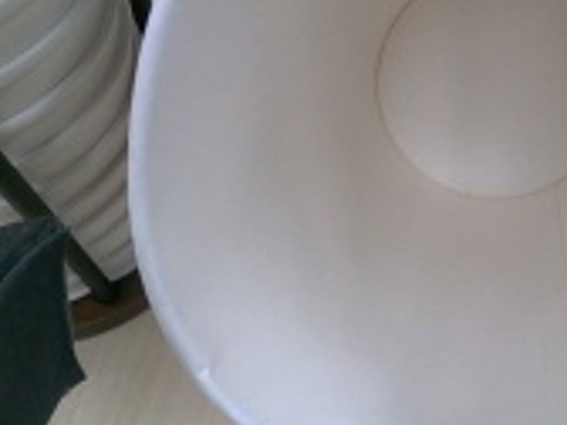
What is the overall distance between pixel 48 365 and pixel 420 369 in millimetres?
61

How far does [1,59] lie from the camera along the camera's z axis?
15.0cm

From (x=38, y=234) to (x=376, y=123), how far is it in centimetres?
7.9

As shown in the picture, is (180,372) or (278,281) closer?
(278,281)

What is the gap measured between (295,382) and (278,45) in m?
0.052

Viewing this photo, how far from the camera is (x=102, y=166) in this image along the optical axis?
0.653 feet

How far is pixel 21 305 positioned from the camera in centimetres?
8.0

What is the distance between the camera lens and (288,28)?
0.108 meters

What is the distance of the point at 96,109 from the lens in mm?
183

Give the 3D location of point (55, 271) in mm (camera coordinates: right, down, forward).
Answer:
(-27, 7, 87)

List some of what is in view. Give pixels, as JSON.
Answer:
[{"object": "cup", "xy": [494, 82]}]

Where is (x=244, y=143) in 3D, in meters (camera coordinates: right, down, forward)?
(-0.006, -0.010, 0.108)

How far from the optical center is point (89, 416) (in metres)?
0.242

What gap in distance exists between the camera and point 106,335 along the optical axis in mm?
255

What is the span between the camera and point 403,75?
14.2 centimetres

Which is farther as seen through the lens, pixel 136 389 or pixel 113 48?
pixel 136 389

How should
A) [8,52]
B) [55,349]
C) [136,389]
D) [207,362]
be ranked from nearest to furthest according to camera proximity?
1. [55,349]
2. [207,362]
3. [8,52]
4. [136,389]

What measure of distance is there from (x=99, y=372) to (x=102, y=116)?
0.101m
